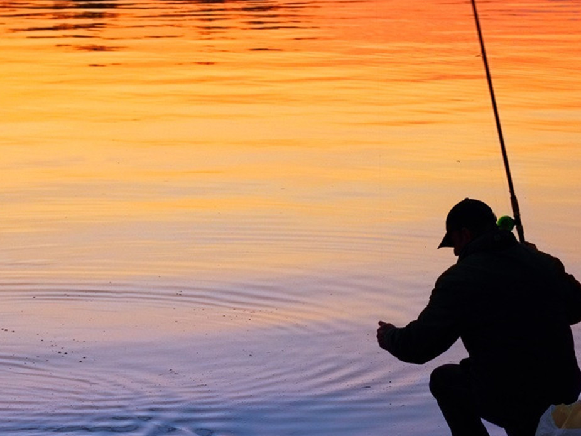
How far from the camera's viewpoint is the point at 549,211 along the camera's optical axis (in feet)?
70.2

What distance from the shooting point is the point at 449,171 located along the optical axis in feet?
77.8

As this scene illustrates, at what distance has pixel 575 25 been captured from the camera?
44788mm

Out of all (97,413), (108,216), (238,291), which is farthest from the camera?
(108,216)

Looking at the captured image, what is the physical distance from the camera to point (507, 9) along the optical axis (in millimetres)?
48635

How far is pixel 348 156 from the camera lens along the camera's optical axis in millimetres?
24830

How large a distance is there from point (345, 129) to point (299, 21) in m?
18.7

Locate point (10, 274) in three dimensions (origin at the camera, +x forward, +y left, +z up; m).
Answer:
(18.50, 1.68, -0.34)

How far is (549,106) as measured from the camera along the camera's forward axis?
29.9 m

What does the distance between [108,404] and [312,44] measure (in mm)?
26067

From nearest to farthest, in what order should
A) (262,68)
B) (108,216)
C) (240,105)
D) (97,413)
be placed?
(97,413), (108,216), (240,105), (262,68)

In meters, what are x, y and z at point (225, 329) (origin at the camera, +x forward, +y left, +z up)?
(16.59, 0.35, -0.60)

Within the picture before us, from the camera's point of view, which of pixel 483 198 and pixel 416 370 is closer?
pixel 416 370

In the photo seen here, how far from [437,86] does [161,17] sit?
14.4 m

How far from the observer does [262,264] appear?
19.0m

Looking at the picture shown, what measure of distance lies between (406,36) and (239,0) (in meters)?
10.5

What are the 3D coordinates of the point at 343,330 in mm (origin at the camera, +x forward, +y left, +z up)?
(16528, -286, -604)

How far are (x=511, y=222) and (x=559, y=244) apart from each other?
926 cm

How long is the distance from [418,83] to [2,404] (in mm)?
19264

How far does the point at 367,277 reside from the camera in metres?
18.4

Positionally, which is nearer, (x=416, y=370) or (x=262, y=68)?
(x=416, y=370)

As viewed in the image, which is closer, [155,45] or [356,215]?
[356,215]

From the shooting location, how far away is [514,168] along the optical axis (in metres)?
24.1
